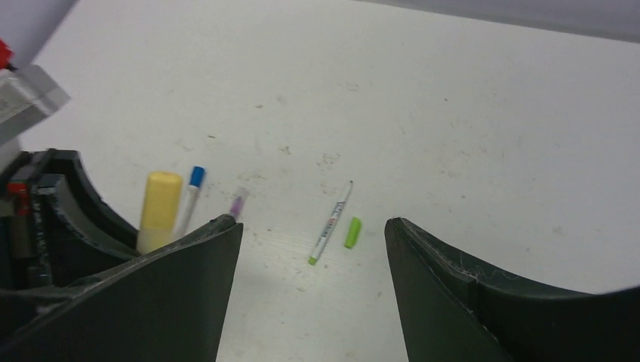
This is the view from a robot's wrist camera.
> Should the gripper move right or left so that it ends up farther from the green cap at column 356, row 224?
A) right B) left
B
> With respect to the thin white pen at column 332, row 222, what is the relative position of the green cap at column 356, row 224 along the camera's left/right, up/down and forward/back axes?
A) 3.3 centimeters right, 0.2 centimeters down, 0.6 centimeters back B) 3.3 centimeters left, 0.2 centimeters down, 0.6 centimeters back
A
